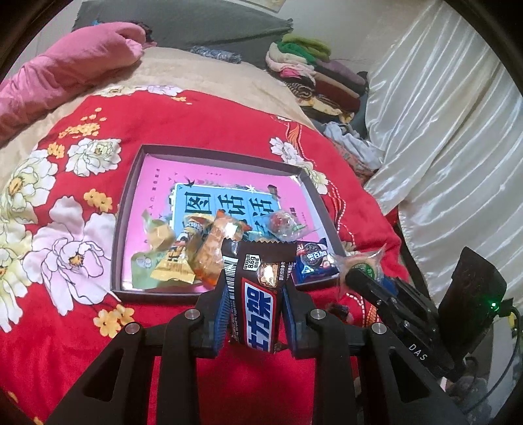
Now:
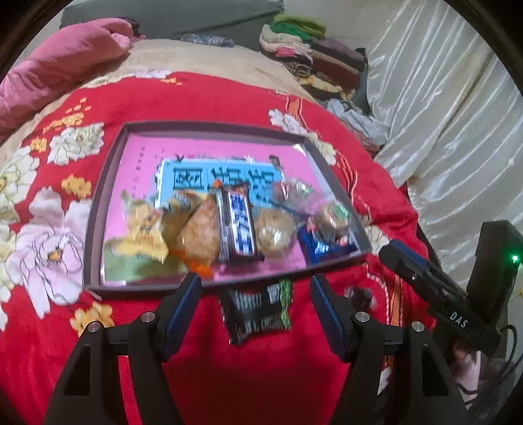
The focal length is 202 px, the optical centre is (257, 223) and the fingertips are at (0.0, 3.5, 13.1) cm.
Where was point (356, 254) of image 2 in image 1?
[337, 276]
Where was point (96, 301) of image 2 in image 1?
[119, 303]
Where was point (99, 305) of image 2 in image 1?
[123, 307]
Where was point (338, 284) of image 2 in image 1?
[320, 300]
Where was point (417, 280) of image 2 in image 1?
[381, 305]
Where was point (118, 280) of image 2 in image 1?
[142, 287]
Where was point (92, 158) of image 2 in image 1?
[111, 174]
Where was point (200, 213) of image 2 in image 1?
[210, 239]
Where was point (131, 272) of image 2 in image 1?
[153, 282]
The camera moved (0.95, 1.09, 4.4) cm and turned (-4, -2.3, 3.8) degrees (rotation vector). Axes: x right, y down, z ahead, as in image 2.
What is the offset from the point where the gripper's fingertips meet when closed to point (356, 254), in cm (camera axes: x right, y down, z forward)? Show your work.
Same point in image 1: (337, 276)
Lens distortion: small
Corrected for the turn = (337, 276) rotated by (4, 2.3, -3.8) degrees = (348, 256)
Shift in x = 348 - 356 = -8 px, too small to triangulate
Depth ≈ 20.6 cm
Right of the camera ≈ 11.1 cm
Down from the camera ≈ 3.5 cm
From the fingertips = (right, down, depth) - fingertips = (11.1, 3.5, 20.6) - (0.0, 3.5, 13.1) = (11.1, 0.0, 7.5) cm
Between the fingers? no
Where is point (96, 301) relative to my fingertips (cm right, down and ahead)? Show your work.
Same point in image 1: (119, 303)
Lens distortion: too large to triangulate
Depth ≈ 11.4 cm
Right of the camera ≈ -12.9 cm
Down from the camera ≈ 6.2 cm
From the fingertips = (right, down, depth) - fingertips = (-12.9, 6.2, 11.4) - (0.0, 3.5, 13.1) = (-12.9, 2.7, -1.7) cm
Between the fingers? no
